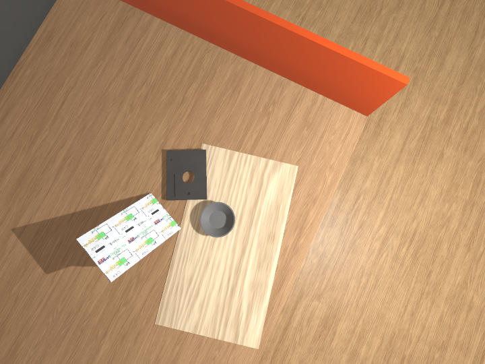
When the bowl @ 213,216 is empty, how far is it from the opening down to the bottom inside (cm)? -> 2.0
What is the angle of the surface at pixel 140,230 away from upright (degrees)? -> 57
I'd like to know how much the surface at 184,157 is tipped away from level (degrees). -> 0
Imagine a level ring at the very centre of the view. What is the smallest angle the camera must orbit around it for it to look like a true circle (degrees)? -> 7
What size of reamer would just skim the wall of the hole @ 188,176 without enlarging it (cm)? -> 3.7
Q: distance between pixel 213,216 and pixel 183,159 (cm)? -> 18.7
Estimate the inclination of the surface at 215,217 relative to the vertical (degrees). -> 90
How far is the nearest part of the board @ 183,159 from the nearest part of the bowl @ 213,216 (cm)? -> 2.2
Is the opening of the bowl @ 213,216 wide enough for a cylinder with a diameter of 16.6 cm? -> nope
